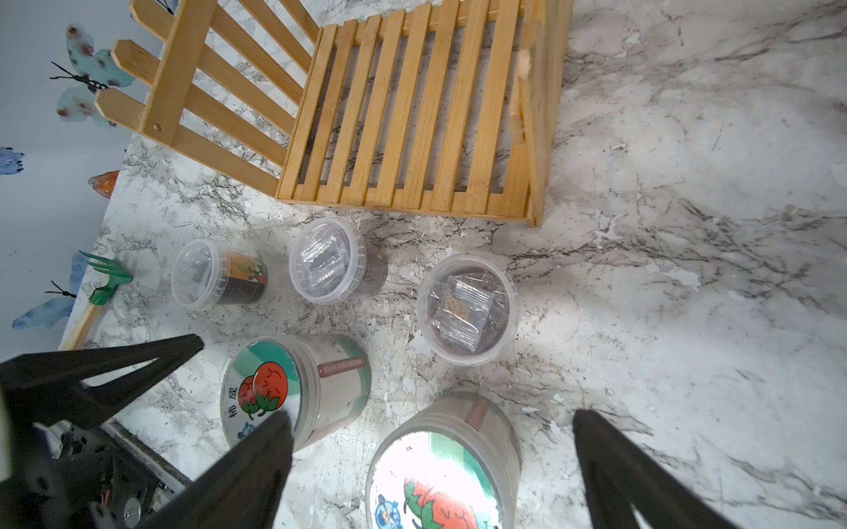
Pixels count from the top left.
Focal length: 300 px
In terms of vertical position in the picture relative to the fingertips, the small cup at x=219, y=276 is further up.
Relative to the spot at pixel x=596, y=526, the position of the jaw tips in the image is higher.
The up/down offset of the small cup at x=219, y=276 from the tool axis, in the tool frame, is 55 mm down.
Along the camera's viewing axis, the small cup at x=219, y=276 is 294 mm out.
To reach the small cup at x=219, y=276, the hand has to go left.
